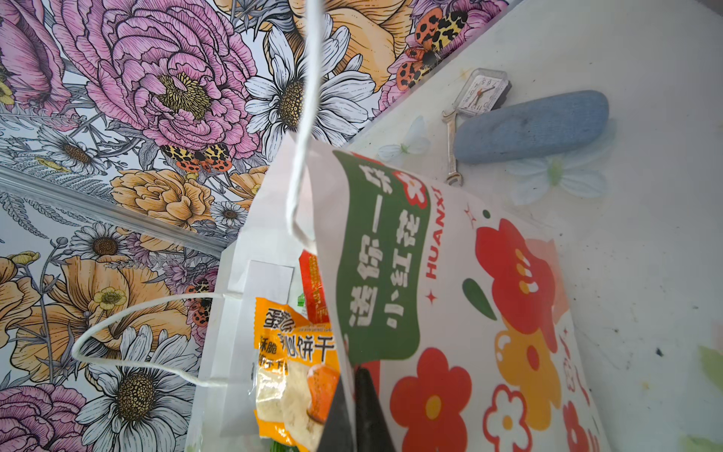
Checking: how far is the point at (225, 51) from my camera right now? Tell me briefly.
Close to 45.8 cm.

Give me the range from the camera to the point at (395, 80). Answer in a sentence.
It's roughly 52.5 cm from the lens.

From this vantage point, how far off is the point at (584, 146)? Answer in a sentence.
Its depth is about 28.1 cm.

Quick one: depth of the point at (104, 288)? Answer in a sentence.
The point at (104, 288) sits about 69.4 cm away.

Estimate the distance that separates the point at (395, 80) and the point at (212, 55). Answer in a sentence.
I'd say 34.8 cm.

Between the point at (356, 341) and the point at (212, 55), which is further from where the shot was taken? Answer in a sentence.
The point at (212, 55) sits farther back.

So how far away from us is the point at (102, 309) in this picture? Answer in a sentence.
It's 67.6 cm away.

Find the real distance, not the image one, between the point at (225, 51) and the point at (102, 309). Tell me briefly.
Somewhere around 69.4 cm.

